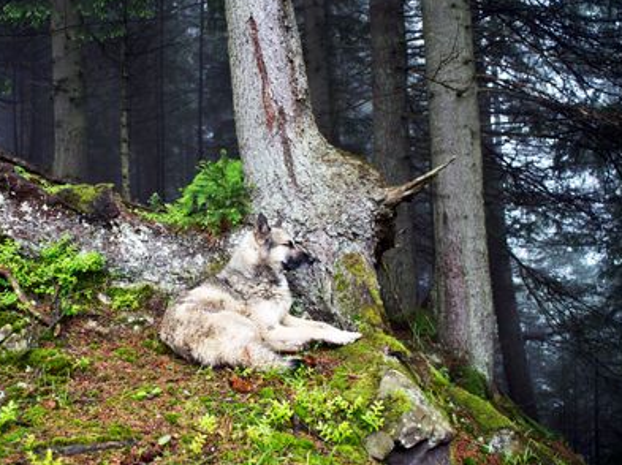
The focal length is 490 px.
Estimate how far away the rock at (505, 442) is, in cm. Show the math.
Edge pixels: (486, 443), (520, 443)
True span ≈ 31.4 cm
Apparent span = 520 - 486 = 34 px
Depth = focal length × true span / apparent span = 490 × 31.4 / 34 = 452.5 cm
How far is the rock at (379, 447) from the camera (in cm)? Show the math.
Edge pixels: (364, 445), (395, 445)
True span ≈ 20.3 cm
Apparent span = 395 - 364 = 31 px
Depth = focal length × true span / apparent span = 490 × 20.3 / 31 = 320.9 cm
